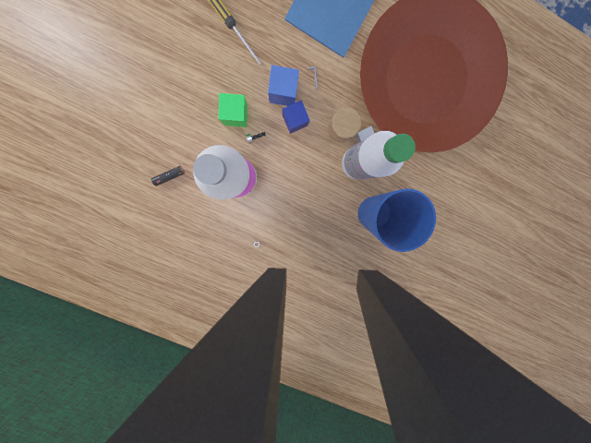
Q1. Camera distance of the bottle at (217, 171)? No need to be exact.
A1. Approximately 239 mm.

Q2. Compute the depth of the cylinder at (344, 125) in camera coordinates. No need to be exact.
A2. It's about 360 mm away.

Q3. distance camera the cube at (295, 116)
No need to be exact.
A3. About 359 mm.

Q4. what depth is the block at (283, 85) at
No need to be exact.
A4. Estimated at 344 mm.

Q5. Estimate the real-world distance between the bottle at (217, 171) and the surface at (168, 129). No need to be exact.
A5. Straight line: 211 mm.

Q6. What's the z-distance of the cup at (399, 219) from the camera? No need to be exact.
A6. Somewhere near 388 mm.

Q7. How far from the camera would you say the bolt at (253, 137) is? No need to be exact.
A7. The camera is 379 mm from the bolt at (253, 137).

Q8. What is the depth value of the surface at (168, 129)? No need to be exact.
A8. That's 380 mm.

